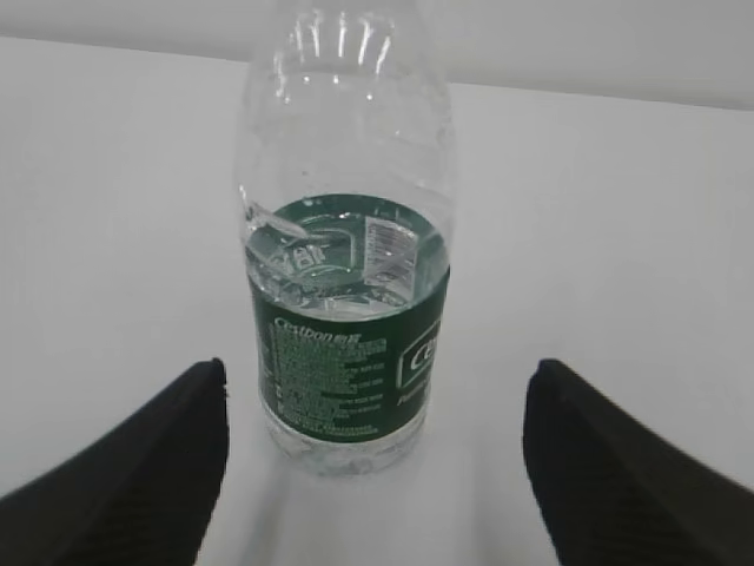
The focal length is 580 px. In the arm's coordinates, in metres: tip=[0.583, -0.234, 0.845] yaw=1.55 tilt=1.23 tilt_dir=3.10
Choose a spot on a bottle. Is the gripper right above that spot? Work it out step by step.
Bottle: at (346, 156)
Where the gripper would land: (358, 550)
Error right in the image ≈ -0.007 m
Error up in the image ≈ 0.241 m
Image right, in the arm's axes = (cos(yaw), sin(yaw)) = (cos(1.55), sin(1.55)) = (0.021, 1.000)
Image up, in the arm's axes = (-sin(yaw), cos(yaw)) = (-1.000, 0.021)
Move = error right * image right + error up * image up = -0.007 * (0.021, 1.000) + 0.241 * (-1.000, 0.021) = (-0.241, -0.002) m
Target = tip + move = (0.583, -0.234) + (-0.241, -0.002) = (0.342, -0.236) m
Length of the move = sqrt((-0.241)^2 + (-0.002)^2) = 0.241 m
Lined up (within 0.02 m)? 0.241 >= 0.02, so no
